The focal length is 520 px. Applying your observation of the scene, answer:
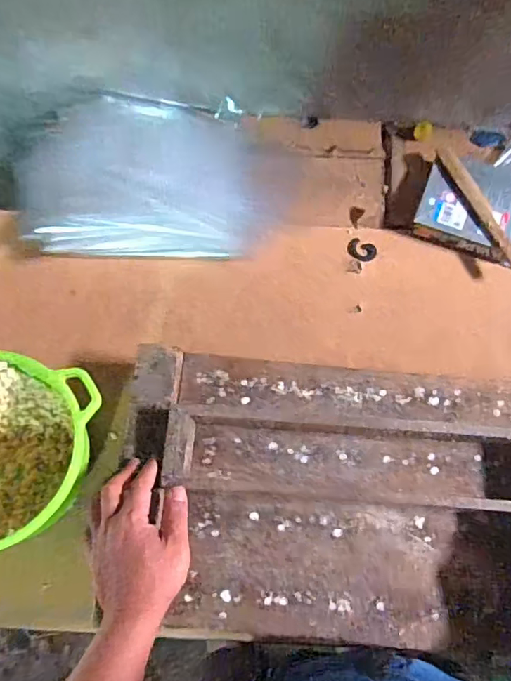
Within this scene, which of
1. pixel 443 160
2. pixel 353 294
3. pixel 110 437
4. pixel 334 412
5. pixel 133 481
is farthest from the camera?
pixel 443 160

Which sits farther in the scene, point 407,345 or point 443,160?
point 443,160

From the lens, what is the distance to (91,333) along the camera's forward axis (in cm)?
67.0

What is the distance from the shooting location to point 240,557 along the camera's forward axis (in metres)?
0.519

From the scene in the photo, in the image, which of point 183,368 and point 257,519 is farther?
point 183,368

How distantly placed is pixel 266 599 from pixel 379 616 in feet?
0.383

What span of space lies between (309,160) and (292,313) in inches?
9.74

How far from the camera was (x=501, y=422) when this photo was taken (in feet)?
1.821

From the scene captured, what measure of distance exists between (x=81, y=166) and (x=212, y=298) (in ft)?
0.802

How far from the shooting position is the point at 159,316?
0.693 meters

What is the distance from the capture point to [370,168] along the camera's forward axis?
2.597ft

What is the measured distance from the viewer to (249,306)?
27.45 inches

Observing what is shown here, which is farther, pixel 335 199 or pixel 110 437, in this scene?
pixel 335 199

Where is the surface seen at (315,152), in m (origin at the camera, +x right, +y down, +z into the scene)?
(0.090, -0.269, 0.798)

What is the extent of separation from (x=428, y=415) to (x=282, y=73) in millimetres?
518

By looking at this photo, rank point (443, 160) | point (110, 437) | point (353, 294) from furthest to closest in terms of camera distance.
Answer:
1. point (443, 160)
2. point (353, 294)
3. point (110, 437)

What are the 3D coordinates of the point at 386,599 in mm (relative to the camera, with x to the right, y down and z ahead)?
(134, 267, 491)

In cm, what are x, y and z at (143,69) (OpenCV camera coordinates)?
(-15.4, -37.2, 80.2)

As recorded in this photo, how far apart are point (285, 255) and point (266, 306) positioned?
0.263ft

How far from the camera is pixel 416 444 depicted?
0.544 m

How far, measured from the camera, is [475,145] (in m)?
0.793

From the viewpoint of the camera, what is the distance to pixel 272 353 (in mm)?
656

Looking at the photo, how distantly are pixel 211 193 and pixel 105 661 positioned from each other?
1.887 feet
